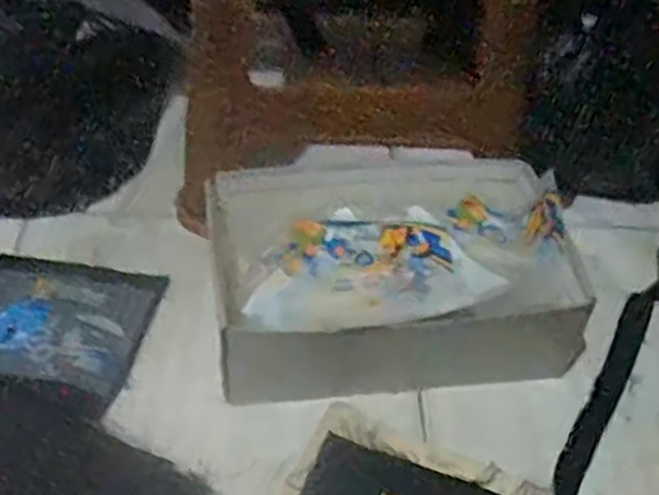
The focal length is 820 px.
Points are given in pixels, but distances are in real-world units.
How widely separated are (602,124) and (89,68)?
21.77 inches

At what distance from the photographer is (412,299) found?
0.702 m

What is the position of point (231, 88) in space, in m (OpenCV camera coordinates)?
(-0.098, -0.159, 0.816)

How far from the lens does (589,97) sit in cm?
88.7

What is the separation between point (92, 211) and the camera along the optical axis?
2.715ft

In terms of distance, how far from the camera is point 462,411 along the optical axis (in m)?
0.692

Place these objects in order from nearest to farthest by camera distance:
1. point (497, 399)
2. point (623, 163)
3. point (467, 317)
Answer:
point (467, 317), point (497, 399), point (623, 163)

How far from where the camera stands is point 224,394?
0.676 metres

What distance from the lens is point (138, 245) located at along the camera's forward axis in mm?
800

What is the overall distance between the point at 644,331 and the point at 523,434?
17.6 centimetres

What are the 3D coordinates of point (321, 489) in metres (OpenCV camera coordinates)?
(-0.006, 0.183, 0.617)

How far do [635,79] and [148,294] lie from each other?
1.784 ft

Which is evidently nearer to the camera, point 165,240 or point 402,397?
point 402,397

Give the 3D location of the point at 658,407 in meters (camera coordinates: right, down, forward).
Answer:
(0.285, 0.139, 0.708)

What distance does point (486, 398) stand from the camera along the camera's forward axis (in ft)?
2.301

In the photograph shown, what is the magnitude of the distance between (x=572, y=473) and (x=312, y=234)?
0.305 metres

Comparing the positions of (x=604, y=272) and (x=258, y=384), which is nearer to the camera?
(x=258, y=384)

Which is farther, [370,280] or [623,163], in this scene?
[623,163]

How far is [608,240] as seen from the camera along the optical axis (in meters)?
0.805

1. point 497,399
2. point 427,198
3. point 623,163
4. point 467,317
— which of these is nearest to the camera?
point 467,317

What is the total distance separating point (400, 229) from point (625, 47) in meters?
0.317

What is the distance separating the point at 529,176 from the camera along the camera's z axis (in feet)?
2.489

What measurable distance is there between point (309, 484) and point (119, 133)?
0.454 meters
